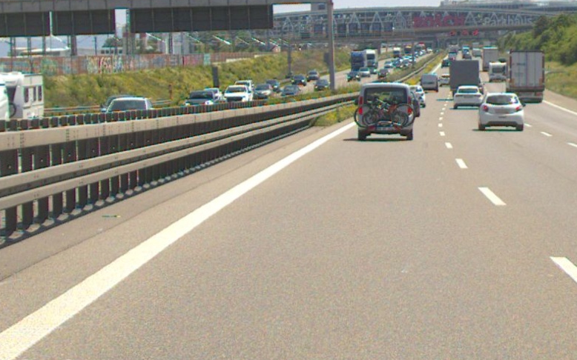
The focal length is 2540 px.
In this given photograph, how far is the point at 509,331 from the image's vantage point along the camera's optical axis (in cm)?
1635

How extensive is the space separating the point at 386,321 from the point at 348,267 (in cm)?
504

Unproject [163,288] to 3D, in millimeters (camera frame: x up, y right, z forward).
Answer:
(-816, -942, 19273)

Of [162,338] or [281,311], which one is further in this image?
[281,311]

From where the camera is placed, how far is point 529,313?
1760 cm

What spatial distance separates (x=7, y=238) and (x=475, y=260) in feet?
16.2

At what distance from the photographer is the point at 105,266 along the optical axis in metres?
22.0

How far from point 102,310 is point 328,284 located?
9.68ft

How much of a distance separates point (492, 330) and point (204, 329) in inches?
72.4

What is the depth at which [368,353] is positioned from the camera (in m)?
14.8

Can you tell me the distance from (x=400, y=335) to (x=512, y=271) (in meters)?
5.61

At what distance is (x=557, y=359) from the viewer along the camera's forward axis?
14506 millimetres

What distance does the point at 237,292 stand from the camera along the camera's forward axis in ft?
63.0

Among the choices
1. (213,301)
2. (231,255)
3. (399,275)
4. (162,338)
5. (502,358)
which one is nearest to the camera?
(502,358)

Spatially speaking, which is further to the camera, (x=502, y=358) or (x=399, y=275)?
(x=399, y=275)

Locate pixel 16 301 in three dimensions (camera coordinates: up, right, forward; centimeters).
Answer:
(-87, -196, 1843)

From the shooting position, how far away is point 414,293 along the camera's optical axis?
63.6 ft

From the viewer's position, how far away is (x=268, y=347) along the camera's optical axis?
15.2 metres

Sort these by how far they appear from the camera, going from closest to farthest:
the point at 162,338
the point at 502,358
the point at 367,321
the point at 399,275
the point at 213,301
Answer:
the point at 502,358 < the point at 162,338 < the point at 367,321 < the point at 213,301 < the point at 399,275

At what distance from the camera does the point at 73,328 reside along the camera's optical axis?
642 inches

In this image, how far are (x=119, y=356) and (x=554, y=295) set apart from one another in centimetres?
536

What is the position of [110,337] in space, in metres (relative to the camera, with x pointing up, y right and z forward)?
(-0.96, -1.09, 15.71)
